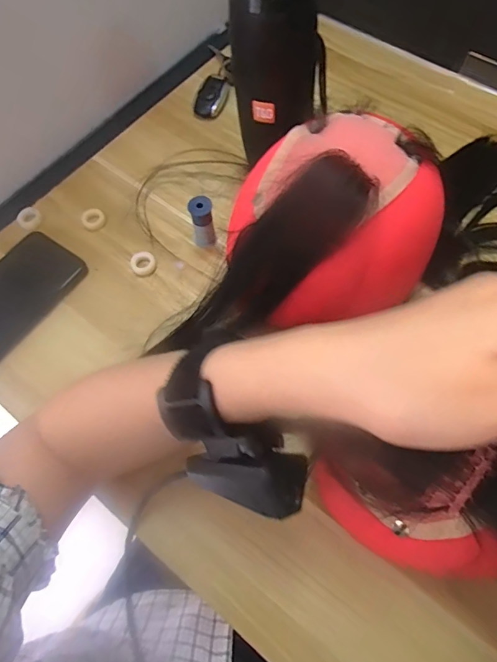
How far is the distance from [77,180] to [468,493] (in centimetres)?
46.2

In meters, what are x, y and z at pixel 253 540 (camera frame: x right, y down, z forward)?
(0.004, 0.170, 0.352)

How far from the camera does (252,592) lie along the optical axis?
33.9 centimetres

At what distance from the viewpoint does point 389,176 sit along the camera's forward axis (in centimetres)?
30.7

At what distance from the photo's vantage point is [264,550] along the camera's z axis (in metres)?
0.347

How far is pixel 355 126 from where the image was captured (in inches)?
12.71

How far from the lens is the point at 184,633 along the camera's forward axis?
44.1 centimetres

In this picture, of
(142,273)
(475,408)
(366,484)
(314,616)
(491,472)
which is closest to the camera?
(475,408)

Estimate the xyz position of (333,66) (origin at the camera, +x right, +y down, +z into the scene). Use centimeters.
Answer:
(8.6, -26.6, 43.6)

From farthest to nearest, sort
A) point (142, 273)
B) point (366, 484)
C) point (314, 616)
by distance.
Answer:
point (142, 273)
point (314, 616)
point (366, 484)

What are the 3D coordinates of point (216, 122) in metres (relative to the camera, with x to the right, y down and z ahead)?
(-0.037, -0.242, 0.502)

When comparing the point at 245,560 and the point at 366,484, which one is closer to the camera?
the point at 366,484

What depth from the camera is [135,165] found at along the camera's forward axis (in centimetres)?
47.1

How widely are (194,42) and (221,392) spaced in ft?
1.652

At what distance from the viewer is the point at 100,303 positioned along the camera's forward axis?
412mm

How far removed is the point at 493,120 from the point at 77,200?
465mm

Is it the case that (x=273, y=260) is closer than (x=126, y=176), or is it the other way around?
(x=273, y=260)

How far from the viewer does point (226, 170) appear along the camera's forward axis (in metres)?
0.477

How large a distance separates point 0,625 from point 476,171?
536 millimetres

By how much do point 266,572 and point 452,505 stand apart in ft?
0.571

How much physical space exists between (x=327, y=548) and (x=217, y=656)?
194mm

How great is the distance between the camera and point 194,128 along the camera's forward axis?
1.624 ft

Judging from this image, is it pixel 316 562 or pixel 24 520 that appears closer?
pixel 24 520
